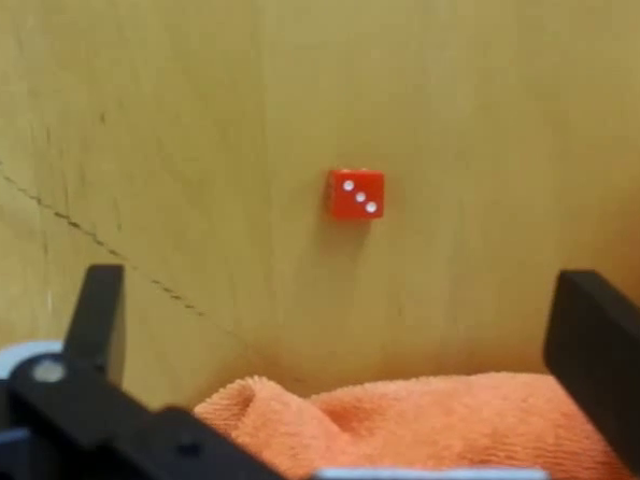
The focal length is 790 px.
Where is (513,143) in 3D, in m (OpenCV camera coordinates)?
(0.062, -0.032, 0.272)

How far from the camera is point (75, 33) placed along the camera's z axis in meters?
0.247

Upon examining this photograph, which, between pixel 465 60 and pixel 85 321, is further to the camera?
pixel 465 60

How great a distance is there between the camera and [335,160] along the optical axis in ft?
0.869

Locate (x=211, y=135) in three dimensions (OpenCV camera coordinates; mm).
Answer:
(-36, -35, 258)

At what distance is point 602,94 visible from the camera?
0.273 m

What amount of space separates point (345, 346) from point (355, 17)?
0.359 ft

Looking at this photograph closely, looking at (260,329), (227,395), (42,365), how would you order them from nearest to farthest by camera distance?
1. (42,365)
2. (227,395)
3. (260,329)

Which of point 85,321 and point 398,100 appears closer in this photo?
point 85,321

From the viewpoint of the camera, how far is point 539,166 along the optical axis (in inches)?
10.78

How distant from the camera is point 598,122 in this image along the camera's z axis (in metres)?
0.274

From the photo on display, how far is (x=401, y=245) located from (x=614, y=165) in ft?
0.240

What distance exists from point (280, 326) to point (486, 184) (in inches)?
3.27

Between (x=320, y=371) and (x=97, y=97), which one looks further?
(x=320, y=371)

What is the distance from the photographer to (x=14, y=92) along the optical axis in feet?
0.811

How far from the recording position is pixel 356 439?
9.72 inches

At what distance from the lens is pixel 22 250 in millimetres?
256

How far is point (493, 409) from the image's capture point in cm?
24.6

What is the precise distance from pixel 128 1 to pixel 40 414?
0.587ft

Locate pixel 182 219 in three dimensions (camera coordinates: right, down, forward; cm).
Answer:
(-4.6, -0.7, 26.1)

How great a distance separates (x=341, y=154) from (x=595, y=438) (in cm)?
11.1

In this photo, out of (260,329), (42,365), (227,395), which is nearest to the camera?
(42,365)

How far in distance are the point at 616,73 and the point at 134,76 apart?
6.12 inches
